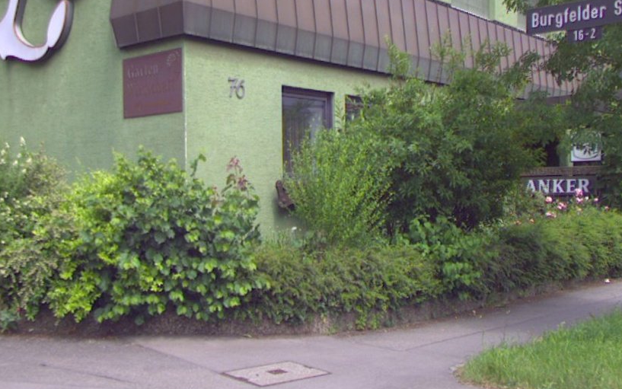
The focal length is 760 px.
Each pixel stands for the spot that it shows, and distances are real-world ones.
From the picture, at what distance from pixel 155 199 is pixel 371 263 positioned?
2.49 metres

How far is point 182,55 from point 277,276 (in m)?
3.52

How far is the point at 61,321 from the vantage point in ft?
24.3

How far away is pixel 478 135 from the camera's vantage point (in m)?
10.3

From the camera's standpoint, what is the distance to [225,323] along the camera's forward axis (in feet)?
25.1

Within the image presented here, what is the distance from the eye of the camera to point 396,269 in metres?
8.55

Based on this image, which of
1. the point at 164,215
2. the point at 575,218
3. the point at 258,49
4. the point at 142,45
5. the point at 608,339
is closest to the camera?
the point at 164,215

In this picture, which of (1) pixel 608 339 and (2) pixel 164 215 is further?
(1) pixel 608 339

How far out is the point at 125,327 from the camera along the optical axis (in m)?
7.51

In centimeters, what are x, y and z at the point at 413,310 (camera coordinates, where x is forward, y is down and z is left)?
(915, 133, -119)

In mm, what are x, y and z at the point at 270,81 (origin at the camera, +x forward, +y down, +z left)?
(11102, -1585, 603)

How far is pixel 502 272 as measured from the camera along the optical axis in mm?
10842

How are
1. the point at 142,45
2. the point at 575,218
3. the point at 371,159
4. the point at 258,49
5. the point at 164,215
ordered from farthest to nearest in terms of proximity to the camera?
1. the point at 575,218
2. the point at 258,49
3. the point at 142,45
4. the point at 371,159
5. the point at 164,215

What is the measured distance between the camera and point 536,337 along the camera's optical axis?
7824 millimetres

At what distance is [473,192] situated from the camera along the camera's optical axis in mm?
10273

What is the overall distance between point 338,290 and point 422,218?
92.4 inches

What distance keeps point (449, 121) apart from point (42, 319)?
578cm

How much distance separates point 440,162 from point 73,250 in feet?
15.3

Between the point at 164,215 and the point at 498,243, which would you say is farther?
the point at 498,243

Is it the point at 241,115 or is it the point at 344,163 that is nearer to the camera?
the point at 344,163

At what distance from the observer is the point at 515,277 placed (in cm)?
1134

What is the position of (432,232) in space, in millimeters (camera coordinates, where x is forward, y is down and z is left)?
(9732, 456, -1500)

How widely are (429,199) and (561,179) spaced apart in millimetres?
9143
